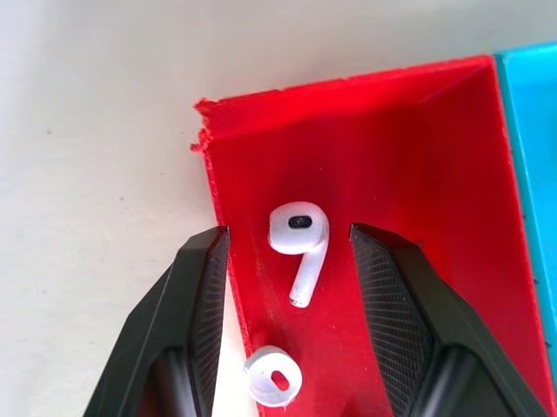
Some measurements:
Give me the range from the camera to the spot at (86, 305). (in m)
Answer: 0.126 m.
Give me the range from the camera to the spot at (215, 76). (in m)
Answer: 0.123 m.
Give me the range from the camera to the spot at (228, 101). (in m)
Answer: 0.089 m.
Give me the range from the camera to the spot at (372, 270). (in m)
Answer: 0.085 m.
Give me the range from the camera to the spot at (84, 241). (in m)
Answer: 0.125 m.
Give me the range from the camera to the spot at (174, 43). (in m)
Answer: 0.123 m.
